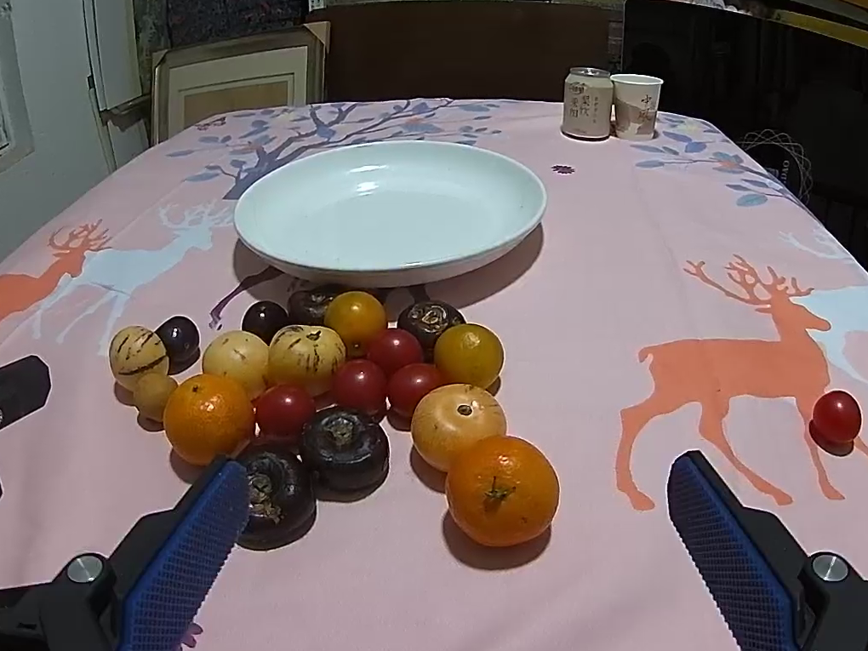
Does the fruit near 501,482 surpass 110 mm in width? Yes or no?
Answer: no
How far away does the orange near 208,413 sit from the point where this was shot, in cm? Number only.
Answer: 22.1
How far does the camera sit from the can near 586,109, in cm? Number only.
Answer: 63.2
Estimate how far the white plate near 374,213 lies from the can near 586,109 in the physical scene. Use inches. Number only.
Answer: 13.7
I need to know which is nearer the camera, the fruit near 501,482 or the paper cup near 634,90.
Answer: fruit
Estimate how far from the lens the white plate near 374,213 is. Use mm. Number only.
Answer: 450
